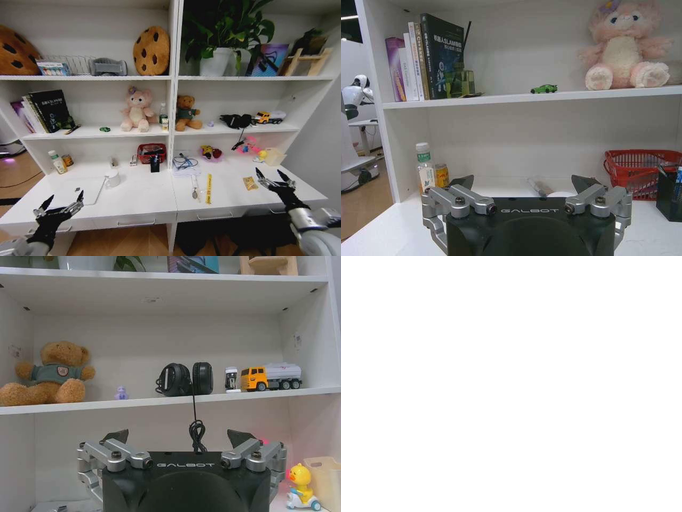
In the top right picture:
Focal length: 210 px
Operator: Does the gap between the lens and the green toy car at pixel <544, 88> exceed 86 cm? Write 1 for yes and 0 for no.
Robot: 0
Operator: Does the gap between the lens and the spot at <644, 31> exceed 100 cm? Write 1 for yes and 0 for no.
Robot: 0
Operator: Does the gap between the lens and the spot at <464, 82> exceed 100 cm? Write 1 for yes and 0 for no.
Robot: 0
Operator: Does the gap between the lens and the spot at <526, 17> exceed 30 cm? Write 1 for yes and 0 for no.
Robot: 1
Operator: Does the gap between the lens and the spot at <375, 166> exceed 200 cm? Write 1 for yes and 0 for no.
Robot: 1
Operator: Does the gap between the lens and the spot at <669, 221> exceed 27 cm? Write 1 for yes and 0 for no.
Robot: 1
